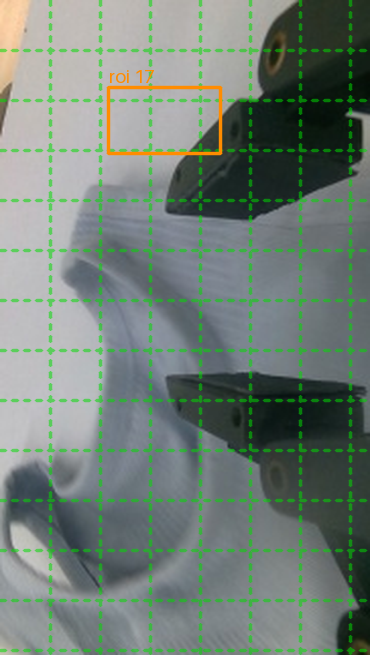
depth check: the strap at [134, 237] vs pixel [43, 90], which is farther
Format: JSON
{"value": "pixel [43, 90]"}
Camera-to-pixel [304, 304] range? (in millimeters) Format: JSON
{"value_mm": 157}
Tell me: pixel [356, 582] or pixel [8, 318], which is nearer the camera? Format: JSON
{"value": "pixel [356, 582]"}
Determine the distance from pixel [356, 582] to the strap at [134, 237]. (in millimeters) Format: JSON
{"value_mm": 161}
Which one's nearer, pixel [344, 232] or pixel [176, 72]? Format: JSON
{"value": "pixel [344, 232]"}
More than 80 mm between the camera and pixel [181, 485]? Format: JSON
{"value": true}
